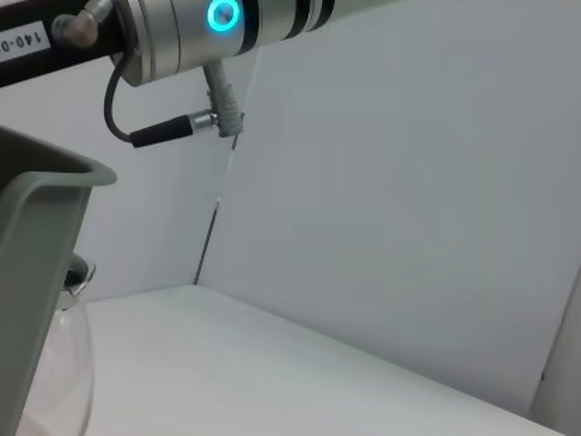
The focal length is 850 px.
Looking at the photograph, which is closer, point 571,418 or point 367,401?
point 367,401

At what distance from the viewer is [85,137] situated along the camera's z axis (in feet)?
2.43

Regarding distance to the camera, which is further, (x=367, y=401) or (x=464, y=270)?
(x=464, y=270)

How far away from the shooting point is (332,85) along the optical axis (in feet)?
3.17

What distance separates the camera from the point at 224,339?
84.2cm

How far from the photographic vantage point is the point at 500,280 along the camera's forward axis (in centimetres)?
91.4

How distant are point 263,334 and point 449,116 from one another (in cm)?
30.8

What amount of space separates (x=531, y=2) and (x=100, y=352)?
0.56m

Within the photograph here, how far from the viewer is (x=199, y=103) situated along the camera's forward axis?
2.941 feet

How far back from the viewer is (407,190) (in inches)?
37.08

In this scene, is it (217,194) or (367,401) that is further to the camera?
(217,194)

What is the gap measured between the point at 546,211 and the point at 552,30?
0.19 metres

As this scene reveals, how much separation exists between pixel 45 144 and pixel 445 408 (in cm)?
57.0

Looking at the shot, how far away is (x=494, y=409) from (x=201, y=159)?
40.6 centimetres

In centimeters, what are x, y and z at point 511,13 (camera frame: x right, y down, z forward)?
(23.1, -21.5, 90.6)

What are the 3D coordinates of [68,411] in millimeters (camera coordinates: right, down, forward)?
(-129, 112, 498)

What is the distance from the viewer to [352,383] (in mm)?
824

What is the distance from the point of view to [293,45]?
0.98 meters

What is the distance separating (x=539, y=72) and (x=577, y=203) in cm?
14.2

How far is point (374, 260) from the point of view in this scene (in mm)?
954

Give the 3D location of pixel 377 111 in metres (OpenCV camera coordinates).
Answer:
(0.097, -0.118, 0.950)
